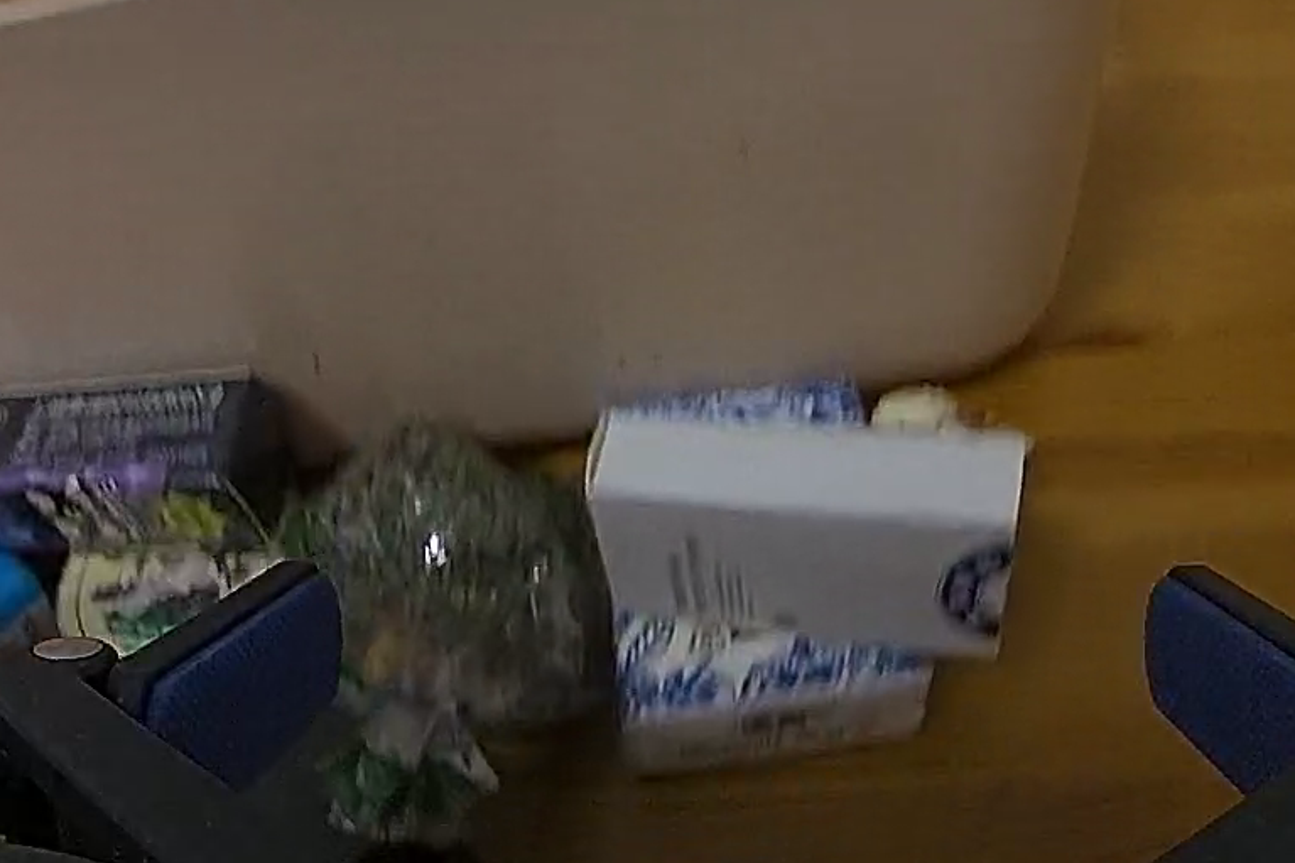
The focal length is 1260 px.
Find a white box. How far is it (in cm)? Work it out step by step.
Pixel: (807, 526)
Opposite edges: (595, 525), (1014, 547)
Size in the image = √((1014 − 595)² + (547 − 525)²) = 420 px
Real size ≈ 5.8 cm
Depth = focal length × real size / size in the image = 1260 × 5.8 / 420 = 17.4 cm
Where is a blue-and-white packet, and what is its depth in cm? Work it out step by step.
Pixel: (774, 678)
Opposite edges: (622, 696), (927, 696)
Size in the image = 927 − 622 = 305 px
Real size ≈ 4.6 cm
Depth = focal length × real size / size in the image = 1260 × 4.6 / 305 = 19.0 cm
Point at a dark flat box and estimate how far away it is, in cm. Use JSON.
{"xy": [31, 450], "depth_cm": 18.8}
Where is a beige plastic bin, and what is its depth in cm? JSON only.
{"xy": [436, 129], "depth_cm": 17.3}
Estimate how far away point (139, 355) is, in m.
0.20
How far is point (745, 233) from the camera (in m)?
0.20
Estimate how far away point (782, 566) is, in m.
0.17
